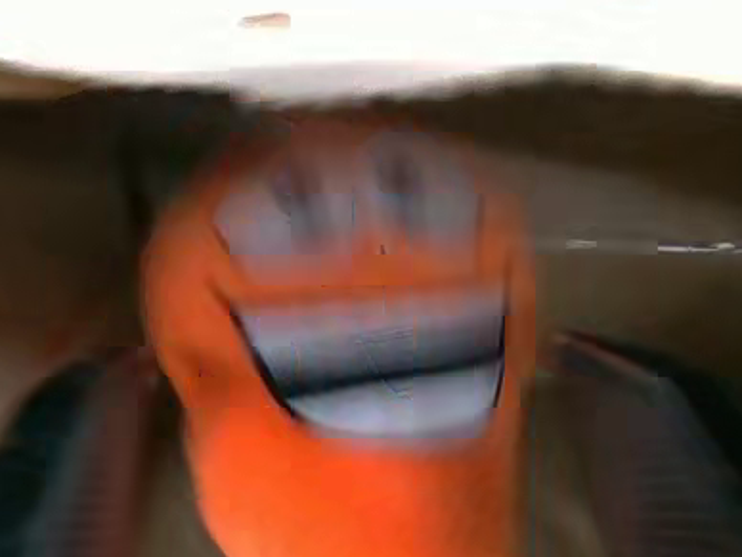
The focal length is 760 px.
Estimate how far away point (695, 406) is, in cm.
7.6
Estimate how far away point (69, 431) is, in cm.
7.7
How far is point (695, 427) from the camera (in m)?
0.074
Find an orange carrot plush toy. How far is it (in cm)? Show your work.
Pixel: (339, 286)
Endpoints: (187, 424), (518, 438)
Size in pixels = √((518 − 187)² + (438 − 424)²) = 331 px
True size ≈ 4.3 cm
Distance from the camera = focal length × true size / size in pixels = 760 × 4.3 / 331 = 9.9 cm
